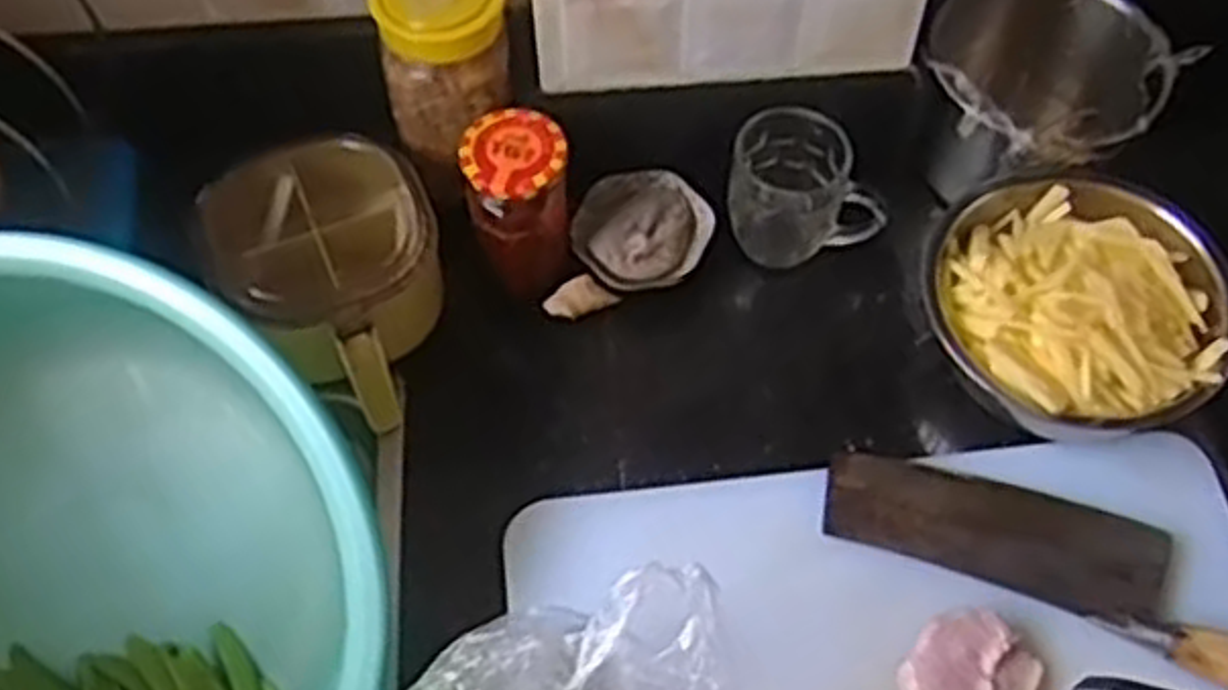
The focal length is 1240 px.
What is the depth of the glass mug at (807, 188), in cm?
82.8
